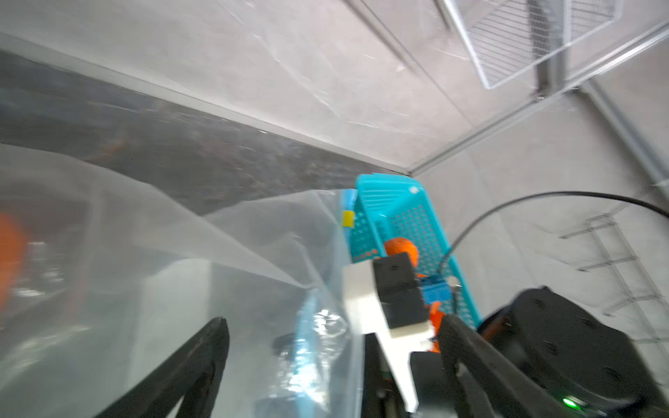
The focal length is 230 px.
Operator: Where along the depth axis is the orange @ (400,244), counting from the camera?
Robot: 0.440 m
Operator: The orange @ (400,244): left or right of the hand?
Robot: Right
